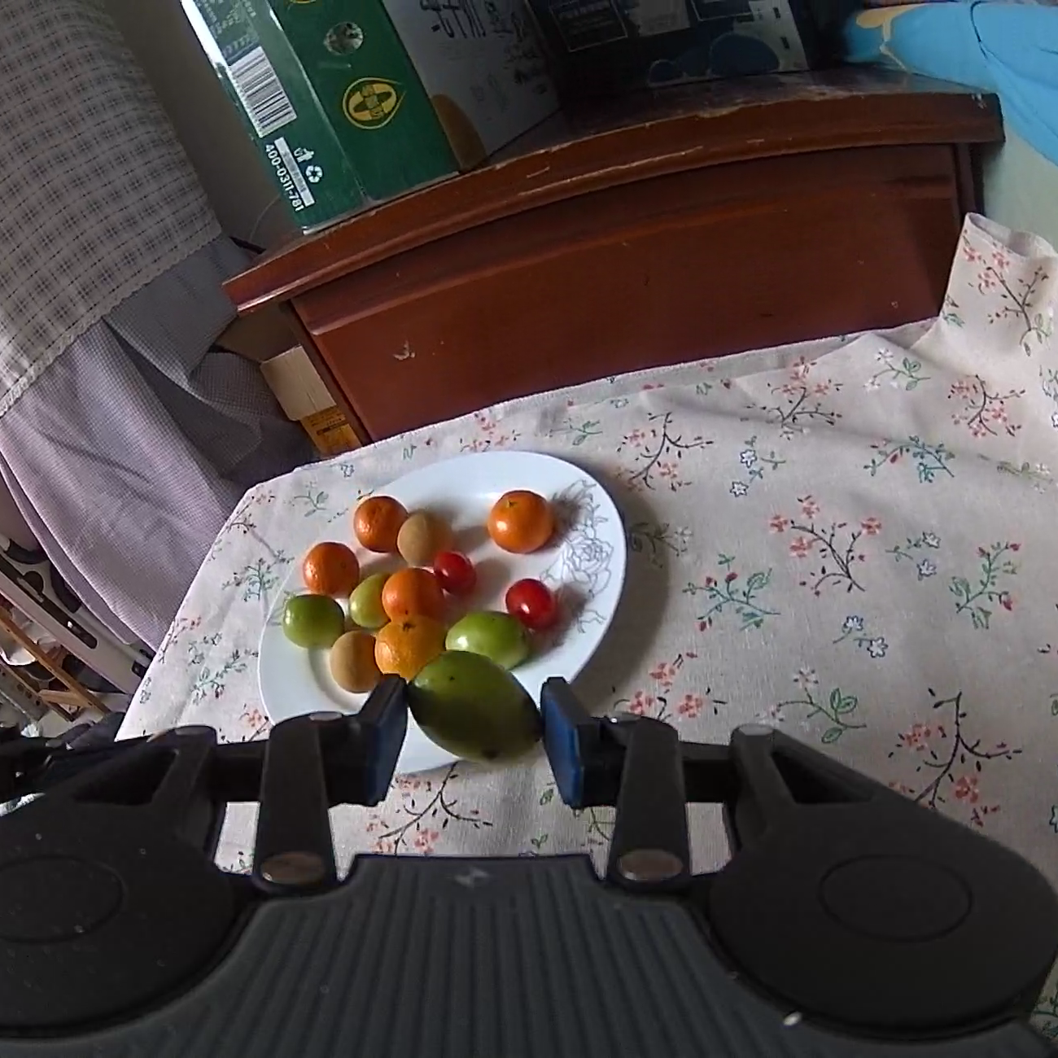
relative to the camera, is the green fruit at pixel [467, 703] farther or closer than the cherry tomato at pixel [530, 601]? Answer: Closer
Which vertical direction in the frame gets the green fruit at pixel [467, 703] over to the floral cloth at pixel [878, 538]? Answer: Up
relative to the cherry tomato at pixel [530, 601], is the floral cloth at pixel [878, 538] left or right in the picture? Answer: Right
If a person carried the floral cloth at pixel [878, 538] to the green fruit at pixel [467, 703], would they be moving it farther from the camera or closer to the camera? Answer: Closer
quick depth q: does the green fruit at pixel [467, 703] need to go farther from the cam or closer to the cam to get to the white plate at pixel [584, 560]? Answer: Farther
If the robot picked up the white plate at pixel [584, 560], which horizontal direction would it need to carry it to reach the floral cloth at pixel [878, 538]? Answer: Right
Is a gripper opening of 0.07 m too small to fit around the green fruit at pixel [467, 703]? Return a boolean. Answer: False
